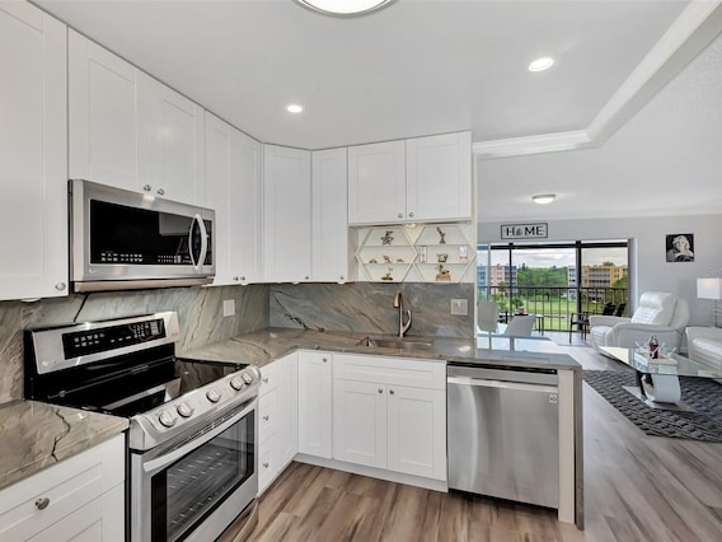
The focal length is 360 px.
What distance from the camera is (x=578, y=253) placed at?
7.77 m

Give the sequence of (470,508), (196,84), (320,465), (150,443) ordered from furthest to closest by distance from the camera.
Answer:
1. (320,465)
2. (470,508)
3. (196,84)
4. (150,443)

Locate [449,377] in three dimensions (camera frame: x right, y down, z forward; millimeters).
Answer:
(550, 667, 2284)

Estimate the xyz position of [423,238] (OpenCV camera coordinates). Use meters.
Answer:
(0.52, -0.27, 3.01)

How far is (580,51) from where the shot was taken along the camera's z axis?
168 centimetres

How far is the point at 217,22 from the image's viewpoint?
143 centimetres

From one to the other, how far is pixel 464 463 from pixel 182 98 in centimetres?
273

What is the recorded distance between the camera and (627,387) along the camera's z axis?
4472 millimetres

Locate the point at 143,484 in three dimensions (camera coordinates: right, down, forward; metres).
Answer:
(-0.80, 0.78, 1.28)

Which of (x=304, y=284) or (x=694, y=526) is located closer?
(x=694, y=526)

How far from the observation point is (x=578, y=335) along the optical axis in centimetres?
782

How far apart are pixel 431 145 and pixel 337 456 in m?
2.33

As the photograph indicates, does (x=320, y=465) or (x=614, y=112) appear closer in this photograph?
(x=614, y=112)

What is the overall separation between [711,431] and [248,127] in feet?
15.1

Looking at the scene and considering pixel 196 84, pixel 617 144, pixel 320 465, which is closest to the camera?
pixel 196 84

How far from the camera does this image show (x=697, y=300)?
14.1 feet

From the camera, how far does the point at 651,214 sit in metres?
6.69

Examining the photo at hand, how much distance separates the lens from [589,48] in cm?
166

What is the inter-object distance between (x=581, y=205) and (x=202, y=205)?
20.5ft

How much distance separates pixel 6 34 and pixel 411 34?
1.48 meters

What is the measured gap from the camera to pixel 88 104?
146cm

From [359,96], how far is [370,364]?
168cm

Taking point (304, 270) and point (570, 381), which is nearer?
point (570, 381)
